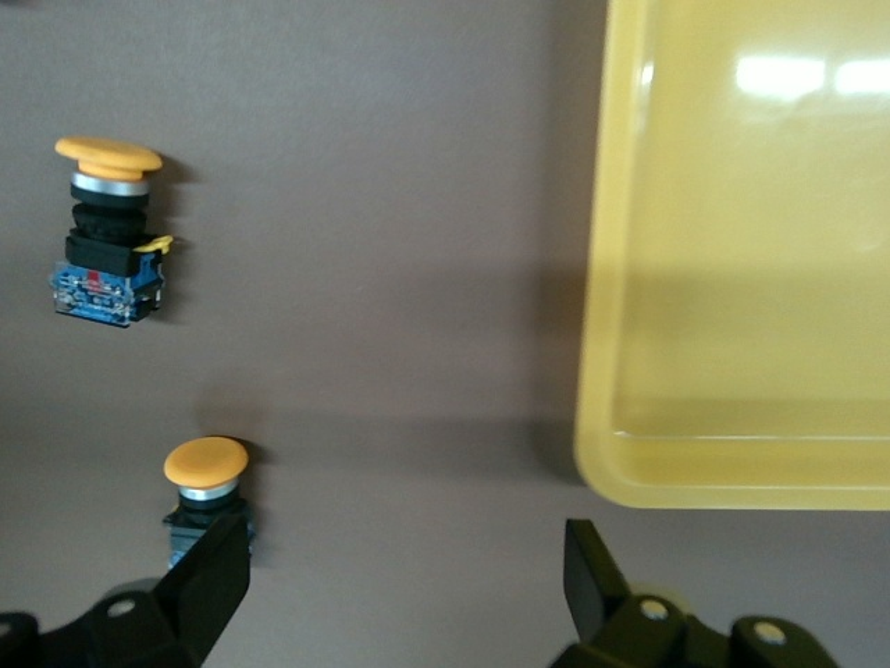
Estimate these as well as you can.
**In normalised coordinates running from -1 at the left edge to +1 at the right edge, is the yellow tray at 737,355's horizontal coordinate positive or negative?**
Positive.

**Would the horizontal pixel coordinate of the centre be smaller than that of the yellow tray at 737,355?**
Yes.

